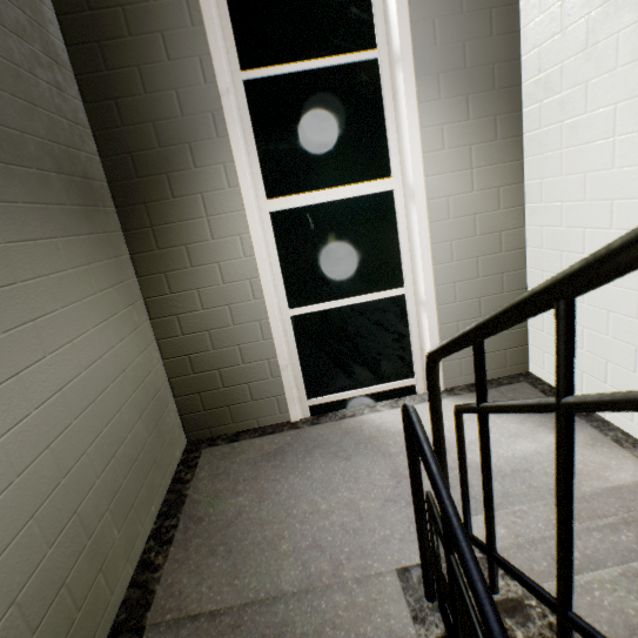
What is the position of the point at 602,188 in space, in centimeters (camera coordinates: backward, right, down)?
(-220, 165, -76)

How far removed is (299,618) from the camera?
165cm

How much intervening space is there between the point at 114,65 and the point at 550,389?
3.88 meters

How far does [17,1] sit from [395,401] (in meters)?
3.48

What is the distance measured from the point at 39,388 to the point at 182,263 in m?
1.40

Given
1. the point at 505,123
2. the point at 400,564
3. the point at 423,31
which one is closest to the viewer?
the point at 400,564

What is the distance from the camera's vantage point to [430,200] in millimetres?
2833

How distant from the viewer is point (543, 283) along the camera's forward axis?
0.63 m

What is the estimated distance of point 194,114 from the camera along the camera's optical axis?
8.27 feet

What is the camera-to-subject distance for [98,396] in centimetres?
199

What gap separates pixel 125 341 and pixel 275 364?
44.5 inches

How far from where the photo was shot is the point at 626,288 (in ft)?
7.14

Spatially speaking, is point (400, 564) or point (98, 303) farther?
point (98, 303)

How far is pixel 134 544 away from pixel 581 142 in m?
3.48

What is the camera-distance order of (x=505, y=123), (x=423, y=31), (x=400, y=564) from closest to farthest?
(x=400, y=564) < (x=423, y=31) < (x=505, y=123)

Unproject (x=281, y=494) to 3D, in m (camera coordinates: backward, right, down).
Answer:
(-2.39, -0.24, 1.10)

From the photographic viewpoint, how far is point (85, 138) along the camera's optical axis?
7.80ft

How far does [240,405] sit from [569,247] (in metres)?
2.70

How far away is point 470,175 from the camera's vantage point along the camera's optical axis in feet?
9.23

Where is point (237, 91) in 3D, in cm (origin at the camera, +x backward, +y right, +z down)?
(-265, -58, -162)

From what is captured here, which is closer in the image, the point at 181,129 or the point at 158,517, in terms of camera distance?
the point at 158,517

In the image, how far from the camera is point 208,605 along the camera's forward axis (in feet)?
5.81

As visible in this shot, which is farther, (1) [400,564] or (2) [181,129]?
(2) [181,129]
